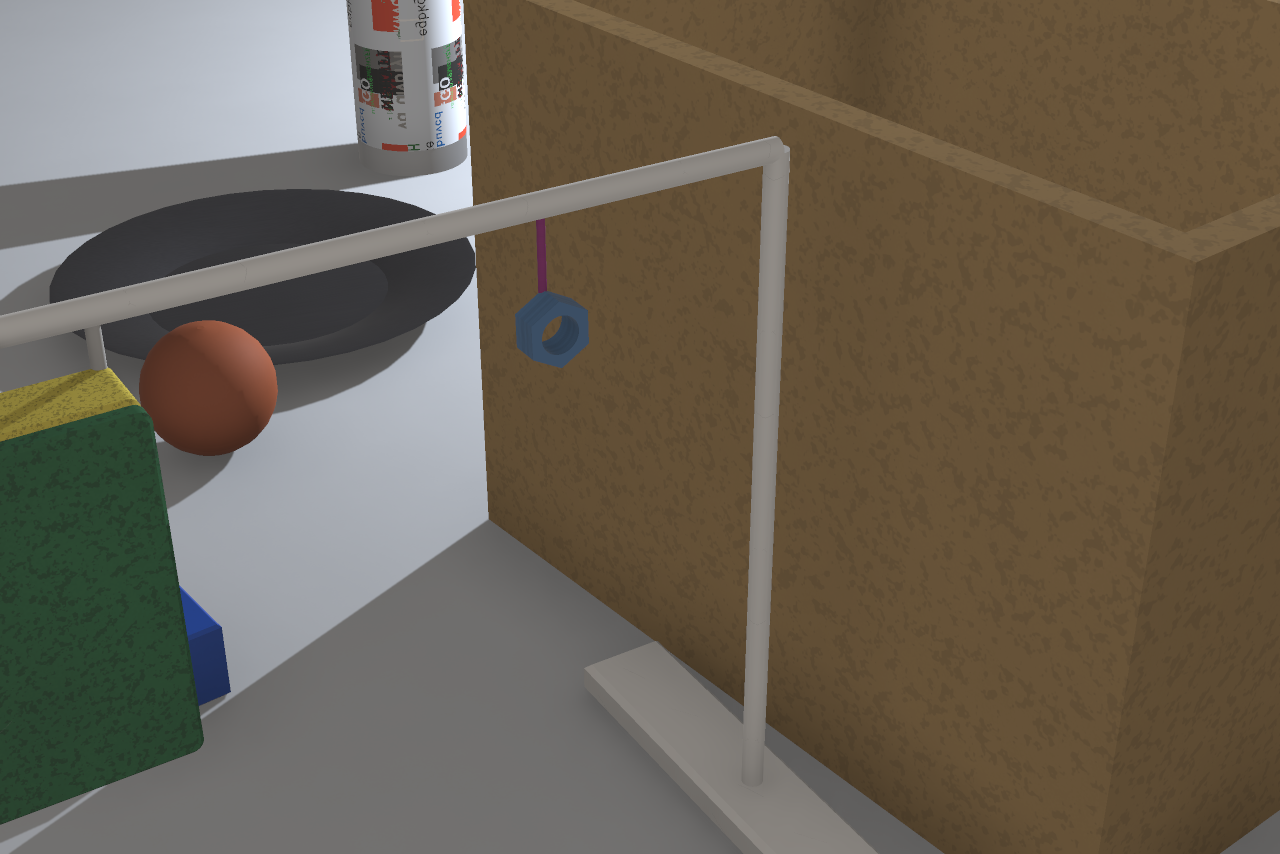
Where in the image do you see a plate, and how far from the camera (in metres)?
(279, 308), 0.889 metres

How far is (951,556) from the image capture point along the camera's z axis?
1.706 ft

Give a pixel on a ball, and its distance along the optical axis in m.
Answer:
(208, 388), 0.741 m

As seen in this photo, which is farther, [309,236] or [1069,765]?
[309,236]

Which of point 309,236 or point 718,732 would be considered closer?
point 718,732

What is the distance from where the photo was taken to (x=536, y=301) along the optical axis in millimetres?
451

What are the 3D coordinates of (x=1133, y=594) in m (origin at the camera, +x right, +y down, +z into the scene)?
(0.127, 0.043, 0.469)

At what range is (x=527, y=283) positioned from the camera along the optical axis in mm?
653

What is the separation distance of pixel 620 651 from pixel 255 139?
0.555 metres

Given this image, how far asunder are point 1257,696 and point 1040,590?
91 millimetres

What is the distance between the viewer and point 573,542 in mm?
686

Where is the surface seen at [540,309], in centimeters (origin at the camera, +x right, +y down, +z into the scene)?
(-2.4, -2.9, 44.8)

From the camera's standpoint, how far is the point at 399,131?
103.4 cm

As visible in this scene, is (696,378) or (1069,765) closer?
(1069,765)

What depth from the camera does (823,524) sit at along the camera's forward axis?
0.562 metres

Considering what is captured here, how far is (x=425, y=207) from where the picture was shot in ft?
3.306

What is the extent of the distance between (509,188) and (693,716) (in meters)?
0.194

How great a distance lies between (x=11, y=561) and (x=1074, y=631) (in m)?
0.272

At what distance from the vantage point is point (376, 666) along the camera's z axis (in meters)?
0.649
